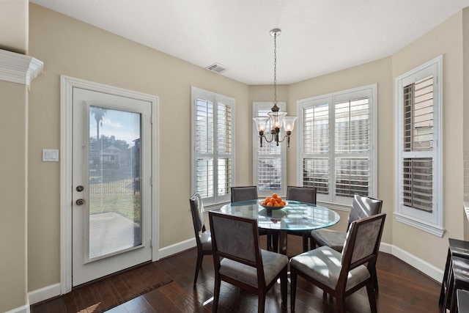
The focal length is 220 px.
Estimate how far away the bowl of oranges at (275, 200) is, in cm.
252.7
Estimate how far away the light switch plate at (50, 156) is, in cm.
220.9
